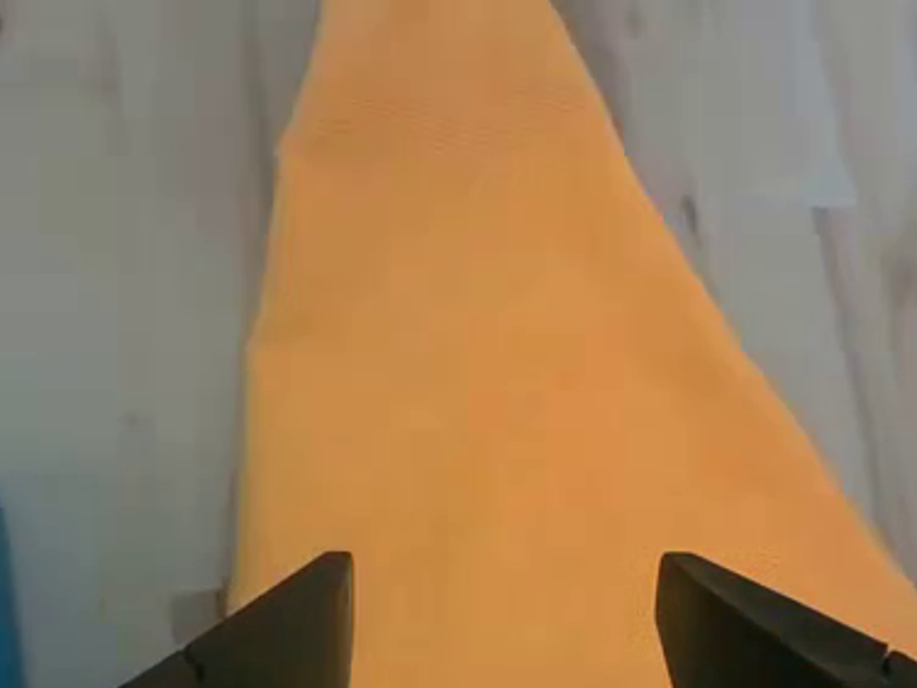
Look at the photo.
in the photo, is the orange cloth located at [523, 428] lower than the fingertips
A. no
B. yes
A
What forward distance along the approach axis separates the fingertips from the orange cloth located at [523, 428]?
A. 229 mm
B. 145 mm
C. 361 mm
B
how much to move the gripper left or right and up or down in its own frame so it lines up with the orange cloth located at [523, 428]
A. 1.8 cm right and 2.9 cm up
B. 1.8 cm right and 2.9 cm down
B
